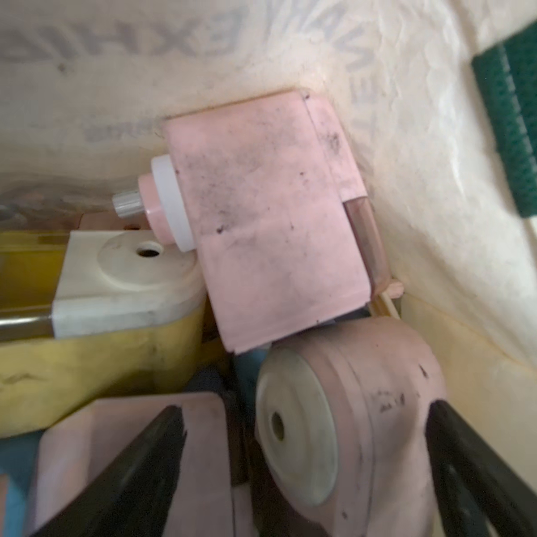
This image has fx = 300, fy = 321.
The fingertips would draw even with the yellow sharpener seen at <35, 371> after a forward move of 1.2 cm.
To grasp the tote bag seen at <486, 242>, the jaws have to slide right.
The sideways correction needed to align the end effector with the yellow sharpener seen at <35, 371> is 9.2 cm left.
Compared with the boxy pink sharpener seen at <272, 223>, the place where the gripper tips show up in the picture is lower.
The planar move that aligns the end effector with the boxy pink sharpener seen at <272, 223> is 1.0 cm left and 5.2 cm up.
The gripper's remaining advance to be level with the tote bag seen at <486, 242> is 2.7 cm.
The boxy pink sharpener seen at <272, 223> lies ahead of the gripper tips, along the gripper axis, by 3.2 cm.
